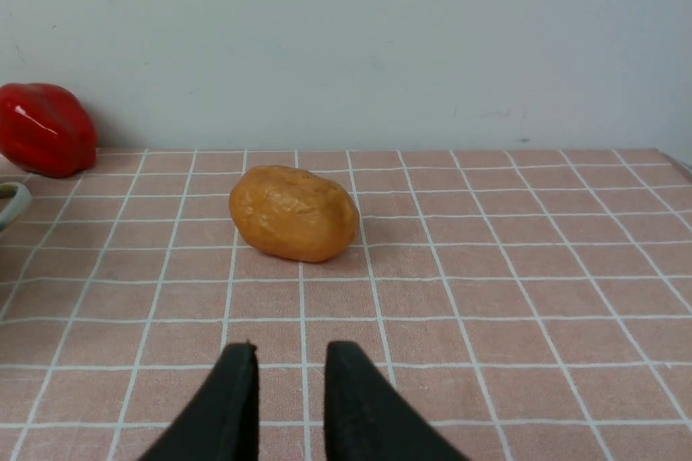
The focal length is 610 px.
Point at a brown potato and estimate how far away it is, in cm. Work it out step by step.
Location: (294, 213)
Edges: (228, 199), (358, 229)
Span in the image = √((358 - 228)² + (229 - 199)²) = 133 px
Actual span ≈ 8.4 cm
Distance = focal length × actual span / span in the image = 610 × 8.4 / 133 = 38.5 cm
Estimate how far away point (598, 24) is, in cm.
47.6
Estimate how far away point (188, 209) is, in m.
0.46
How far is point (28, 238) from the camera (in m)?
0.43
